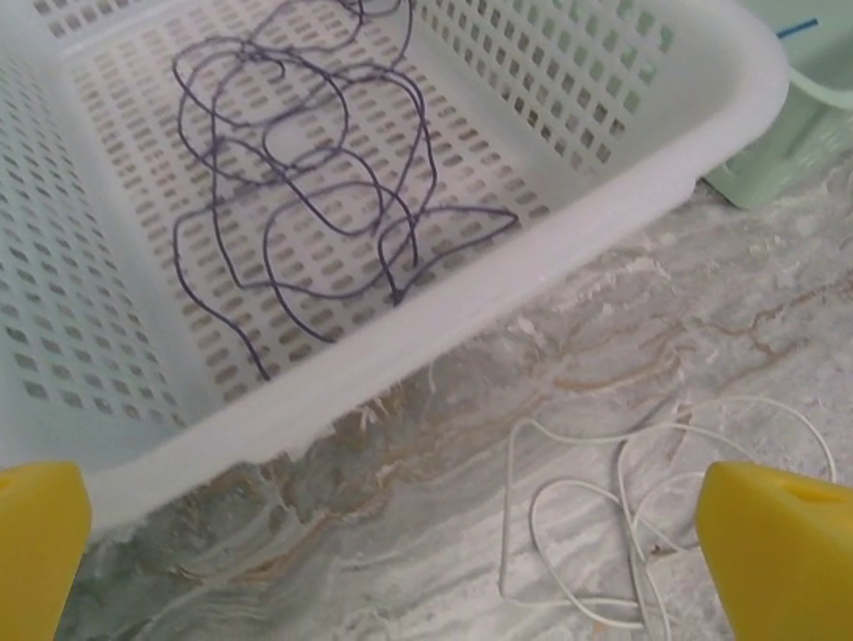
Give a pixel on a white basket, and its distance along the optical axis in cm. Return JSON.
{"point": [686, 141], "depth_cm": 17}
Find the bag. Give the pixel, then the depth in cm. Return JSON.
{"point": null, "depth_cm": null}
